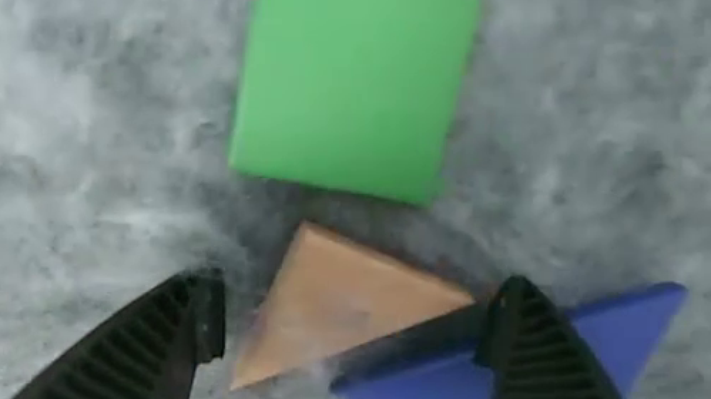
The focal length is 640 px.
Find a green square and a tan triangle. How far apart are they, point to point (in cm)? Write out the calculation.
Green square: pixel (355, 79), depth: about 10.6 cm
Tan triangle: pixel (338, 299), depth: about 11.7 cm
Difference across the image: about 3.9 cm
Depth difference = 11.7 - 10.6 = 1.1 cm
Total distance = sqrt(difference across the image^2 + depth difference^2) = sqrt(3.9^2 + 1.1^2) = 4.1 cm
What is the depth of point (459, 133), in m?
0.119
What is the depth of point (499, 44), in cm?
11.6
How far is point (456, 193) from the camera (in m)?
0.121
